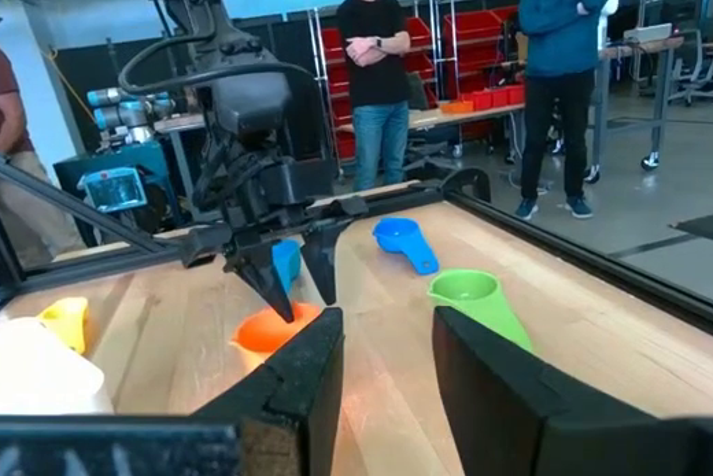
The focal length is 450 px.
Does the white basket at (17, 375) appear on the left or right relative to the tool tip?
Left
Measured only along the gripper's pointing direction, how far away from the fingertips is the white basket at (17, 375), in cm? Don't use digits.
Twenty-three centimetres
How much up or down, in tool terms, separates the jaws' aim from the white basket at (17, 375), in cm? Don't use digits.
Down nineteen centimetres
